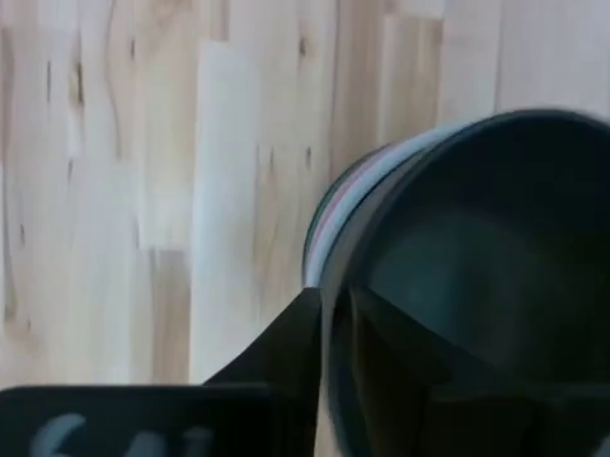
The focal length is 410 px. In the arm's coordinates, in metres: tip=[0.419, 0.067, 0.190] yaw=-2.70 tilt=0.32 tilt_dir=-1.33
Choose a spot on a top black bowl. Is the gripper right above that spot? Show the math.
Top black bowl: pixel (519, 254)
Where the gripper would land: (291, 250)
Gap right in the image ≈ 0.094 m
Gap up in the image ≈ 0.007 m
Image right, in the arm's axes = (cos(yaw), sin(yaw)) = (cos(-2.70), sin(-2.70)) = (-0.904, -0.427)
Image up, in the arm's axes = (-sin(yaw), cos(yaw)) = (0.427, -0.904)
Move = gap right × image right + gap up × image up = 0.094 × (-0.904, -0.427) + 0.007 × (0.427, -0.904) = (-0.082, -0.046) m
New position = tip + move = (0.419, 0.067) + (-0.082, -0.046) = (0.337, 0.021) m
Distance to move = √((-0.082)² + (-0.046)²) = 0.094 m
Lined up (within 0.02 m)? 0.094 ≥ 0.02, so no
